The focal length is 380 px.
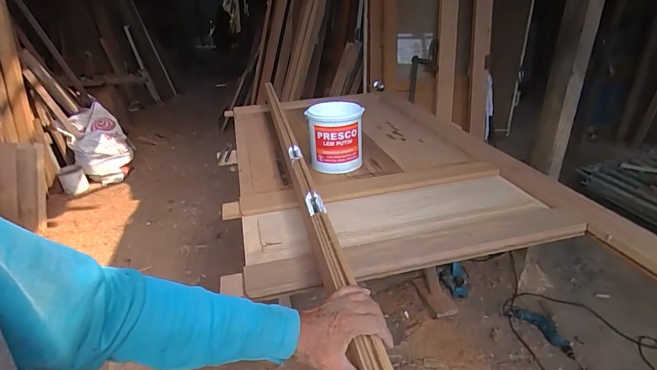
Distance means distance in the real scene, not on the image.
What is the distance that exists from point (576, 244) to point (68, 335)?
8.410ft

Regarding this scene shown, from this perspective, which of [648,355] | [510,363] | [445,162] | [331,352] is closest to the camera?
[331,352]

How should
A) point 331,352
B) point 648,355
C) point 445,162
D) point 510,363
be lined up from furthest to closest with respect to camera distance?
point 648,355 > point 510,363 > point 445,162 > point 331,352

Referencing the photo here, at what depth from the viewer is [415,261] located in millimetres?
813

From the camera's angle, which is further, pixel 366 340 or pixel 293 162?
pixel 293 162

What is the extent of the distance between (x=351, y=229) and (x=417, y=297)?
106.2 cm

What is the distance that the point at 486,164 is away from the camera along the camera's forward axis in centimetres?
121.9

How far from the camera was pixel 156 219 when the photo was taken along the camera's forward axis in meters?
2.672

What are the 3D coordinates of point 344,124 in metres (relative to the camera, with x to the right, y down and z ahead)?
(0.047, -0.184, 1.154)

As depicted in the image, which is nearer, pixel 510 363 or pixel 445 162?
pixel 445 162

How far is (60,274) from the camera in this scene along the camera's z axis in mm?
311

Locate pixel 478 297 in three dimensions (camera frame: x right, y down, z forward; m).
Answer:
(0.734, 0.553, 1.850)

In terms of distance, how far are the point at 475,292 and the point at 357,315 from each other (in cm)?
158.1

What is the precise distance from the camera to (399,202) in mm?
1025

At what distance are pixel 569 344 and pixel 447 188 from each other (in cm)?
114.6

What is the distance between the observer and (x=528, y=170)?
3.958 ft

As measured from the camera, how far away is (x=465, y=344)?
1.610 m

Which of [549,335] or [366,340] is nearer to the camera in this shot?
[366,340]

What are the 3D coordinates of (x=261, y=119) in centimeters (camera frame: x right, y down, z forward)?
(-32.9, -32.4, 186.5)

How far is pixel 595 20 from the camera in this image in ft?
5.400

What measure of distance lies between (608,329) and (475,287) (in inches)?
24.39

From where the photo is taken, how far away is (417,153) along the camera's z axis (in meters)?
1.365

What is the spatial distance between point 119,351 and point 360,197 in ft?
2.493
